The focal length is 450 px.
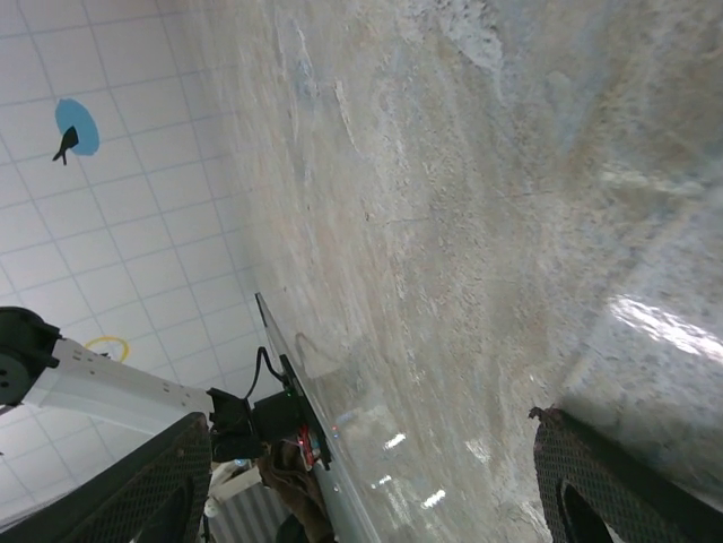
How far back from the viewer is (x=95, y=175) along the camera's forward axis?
0.708m

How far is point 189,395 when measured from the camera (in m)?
0.550

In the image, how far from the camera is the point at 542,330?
3.54 inches

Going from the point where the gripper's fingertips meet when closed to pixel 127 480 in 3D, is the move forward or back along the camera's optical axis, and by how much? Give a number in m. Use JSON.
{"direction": "back", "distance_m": 0.030}

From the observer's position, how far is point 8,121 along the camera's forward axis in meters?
0.644

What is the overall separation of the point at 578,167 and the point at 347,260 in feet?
0.473

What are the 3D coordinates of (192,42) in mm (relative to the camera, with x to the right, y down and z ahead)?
(-221, -292, 558)

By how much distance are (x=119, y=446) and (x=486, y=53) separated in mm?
977

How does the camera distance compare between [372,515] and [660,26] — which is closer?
[660,26]

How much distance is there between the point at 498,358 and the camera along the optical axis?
10.9cm

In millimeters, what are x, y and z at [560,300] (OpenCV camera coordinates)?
(36, 5, 82)

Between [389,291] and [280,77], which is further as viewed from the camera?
[280,77]

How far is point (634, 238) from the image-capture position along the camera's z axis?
64mm

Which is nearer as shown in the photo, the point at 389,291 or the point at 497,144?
the point at 497,144

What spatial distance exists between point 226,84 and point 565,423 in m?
0.400

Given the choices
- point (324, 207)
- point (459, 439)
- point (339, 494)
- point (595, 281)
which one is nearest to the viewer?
point (595, 281)

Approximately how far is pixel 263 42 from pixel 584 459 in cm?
23.2

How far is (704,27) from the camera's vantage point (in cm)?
4.8

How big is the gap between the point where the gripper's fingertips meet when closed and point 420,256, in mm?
57

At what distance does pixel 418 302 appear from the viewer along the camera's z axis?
14.4 cm

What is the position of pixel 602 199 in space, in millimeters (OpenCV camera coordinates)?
(36, -11, 67)

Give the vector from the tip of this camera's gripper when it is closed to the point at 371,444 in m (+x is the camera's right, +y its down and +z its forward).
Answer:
(0.001, 0.076, 0.193)

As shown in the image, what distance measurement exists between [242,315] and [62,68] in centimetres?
49.6

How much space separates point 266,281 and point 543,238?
0.557 metres

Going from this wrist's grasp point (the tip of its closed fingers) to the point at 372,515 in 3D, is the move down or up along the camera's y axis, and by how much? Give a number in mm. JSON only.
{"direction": "down", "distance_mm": 173}

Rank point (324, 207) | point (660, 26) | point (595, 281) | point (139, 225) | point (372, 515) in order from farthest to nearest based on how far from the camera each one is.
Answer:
1. point (139, 225)
2. point (372, 515)
3. point (324, 207)
4. point (595, 281)
5. point (660, 26)

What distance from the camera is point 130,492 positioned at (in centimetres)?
6.4
